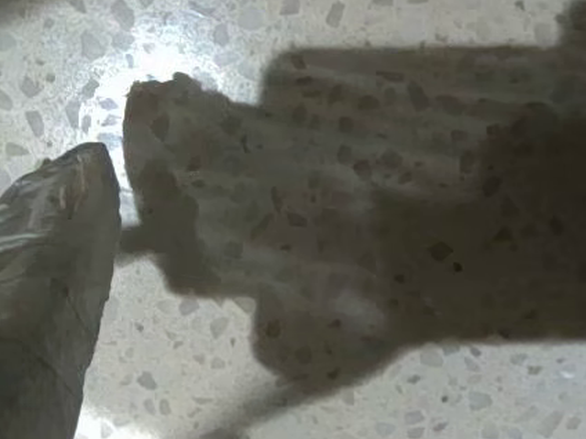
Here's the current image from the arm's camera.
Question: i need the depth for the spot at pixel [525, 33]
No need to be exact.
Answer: 13 cm

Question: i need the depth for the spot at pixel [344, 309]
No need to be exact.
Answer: 15 cm

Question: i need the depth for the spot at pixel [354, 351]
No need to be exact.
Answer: 15 cm

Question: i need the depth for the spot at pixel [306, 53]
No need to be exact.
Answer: 14 cm

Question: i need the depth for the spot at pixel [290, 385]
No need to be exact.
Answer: 16 cm

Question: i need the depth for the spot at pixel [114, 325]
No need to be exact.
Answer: 16 cm

